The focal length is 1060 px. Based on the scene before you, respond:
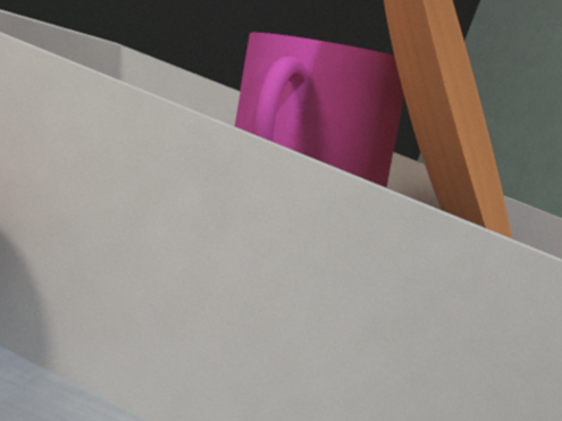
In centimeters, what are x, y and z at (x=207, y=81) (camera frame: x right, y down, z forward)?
(-5.0, -8.8, 71.7)

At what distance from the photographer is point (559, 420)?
36.4 centimetres

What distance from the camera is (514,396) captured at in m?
0.368

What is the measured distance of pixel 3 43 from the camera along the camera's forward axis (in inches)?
17.03

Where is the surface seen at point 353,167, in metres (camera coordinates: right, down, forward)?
(0.034, -0.020, 0.501)

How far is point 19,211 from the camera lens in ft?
1.415

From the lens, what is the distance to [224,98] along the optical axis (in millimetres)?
713

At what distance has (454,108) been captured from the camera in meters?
0.605

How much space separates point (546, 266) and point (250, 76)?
20.2 cm

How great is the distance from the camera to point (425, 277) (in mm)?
378

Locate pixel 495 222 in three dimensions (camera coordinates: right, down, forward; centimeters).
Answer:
(12.0, 0.7, 58.9)

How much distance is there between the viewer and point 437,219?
37.6 centimetres

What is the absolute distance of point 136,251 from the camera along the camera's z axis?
0.415 meters
